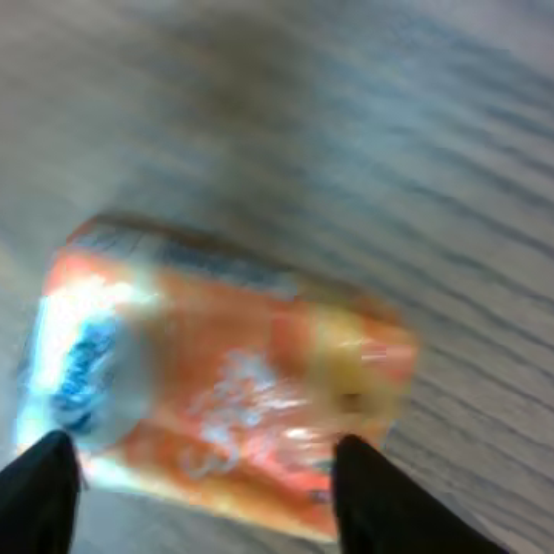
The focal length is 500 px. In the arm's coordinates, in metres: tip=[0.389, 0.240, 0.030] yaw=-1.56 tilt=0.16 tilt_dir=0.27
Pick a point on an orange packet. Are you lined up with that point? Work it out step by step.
Orange packet: pixel (214, 393)
Where the gripper would land: (210, 434)
Offset right in the picture ≈ 0.000 m
Offset up in the picture ≈ 0.009 m
Picture right, in the arm's axes = (cos(yaw), sin(yaw)) = (cos(-1.56), sin(-1.56)) = (0.011, -1.000)
Picture up, in the arm's axes = (-sin(yaw), cos(yaw)) = (1.000, 0.011)
Move = offset right × picture right + offset up × picture up = 0.000 × (0.011, -1.000) + 0.009 × (1.000, 0.011) = (0.009, 0.000) m
Goal = tip + move = (0.389, 0.240) + (0.009, 0.000) = (0.398, 0.240) m
Distance to move = √(0.009² + 0.000²) = 0.009 m
Lined up (within 0.02 m)? 0.009 < 0.02, so yes
